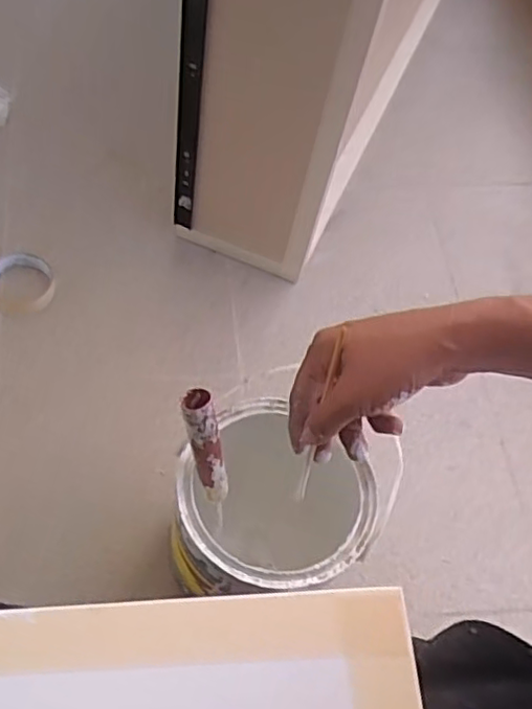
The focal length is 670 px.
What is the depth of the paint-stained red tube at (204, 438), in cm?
54.0
